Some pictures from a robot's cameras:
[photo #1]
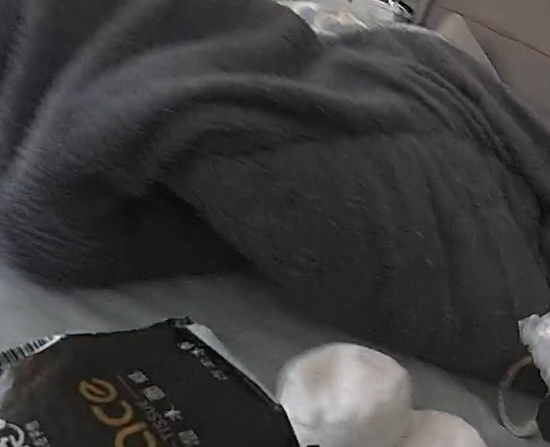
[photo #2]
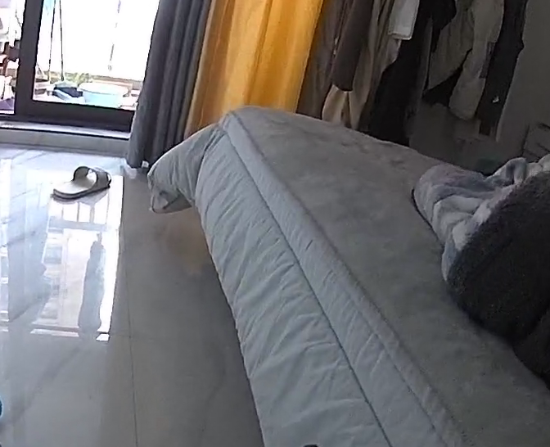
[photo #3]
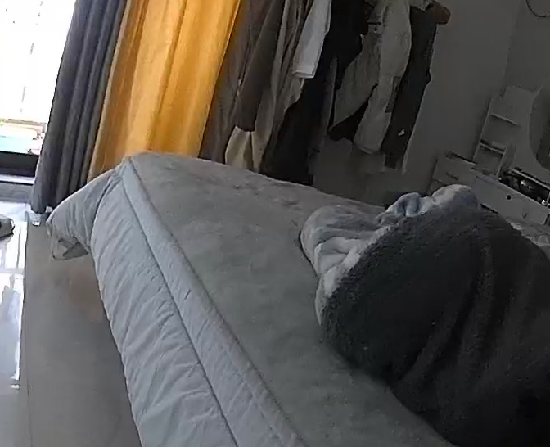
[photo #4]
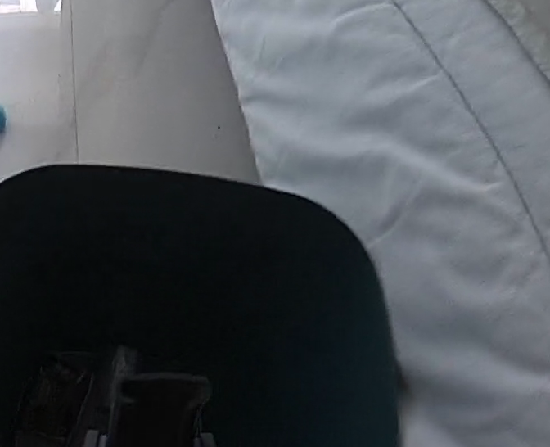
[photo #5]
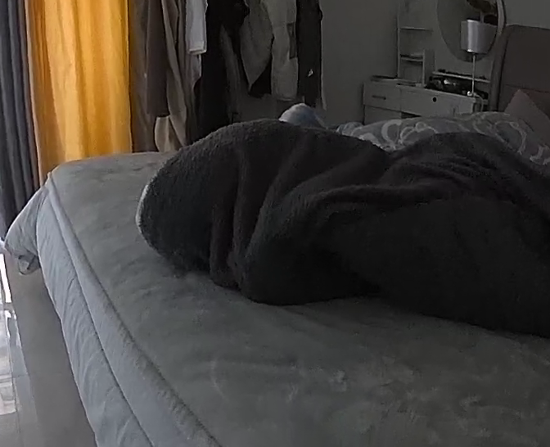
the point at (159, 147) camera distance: 81.3 inches.
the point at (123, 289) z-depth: 24.0 inches.
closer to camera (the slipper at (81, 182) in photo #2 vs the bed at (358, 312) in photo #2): The bed.
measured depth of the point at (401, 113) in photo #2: 76.3 inches.
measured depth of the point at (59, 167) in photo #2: 67.5 inches.
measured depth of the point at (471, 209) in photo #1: 13.5 inches.
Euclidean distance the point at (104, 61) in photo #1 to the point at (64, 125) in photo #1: 1.9 inches.
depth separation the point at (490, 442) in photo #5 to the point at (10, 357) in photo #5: 31.2 inches.
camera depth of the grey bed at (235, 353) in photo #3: 19.5 inches.
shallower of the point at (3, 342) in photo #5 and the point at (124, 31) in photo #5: The point at (3, 342) in photo #5.
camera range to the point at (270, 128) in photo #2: 40.2 inches.
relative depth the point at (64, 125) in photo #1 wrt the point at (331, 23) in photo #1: -25.3 inches.
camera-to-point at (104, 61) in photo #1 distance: 9.5 inches.
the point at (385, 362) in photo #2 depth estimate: 17.4 inches.
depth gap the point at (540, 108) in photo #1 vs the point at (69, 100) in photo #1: 54.9 inches.
